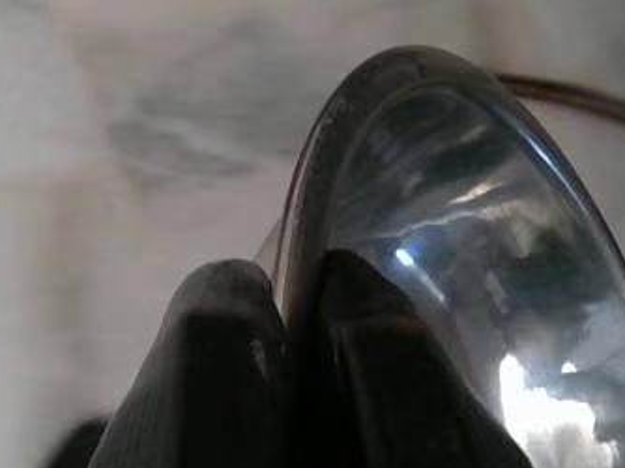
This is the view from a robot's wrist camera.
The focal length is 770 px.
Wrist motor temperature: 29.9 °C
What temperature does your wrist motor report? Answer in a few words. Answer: 29.9 °C
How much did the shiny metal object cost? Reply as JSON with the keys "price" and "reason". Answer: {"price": null, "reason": "The price can't be told from the photo."}
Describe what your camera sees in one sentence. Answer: Two dark gripper fingers are on either side of the rim of a shiny metal dish, above a pale, marbled surface.
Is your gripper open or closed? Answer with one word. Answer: Closed
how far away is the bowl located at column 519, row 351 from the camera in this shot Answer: Estimated at 19.2 cm.
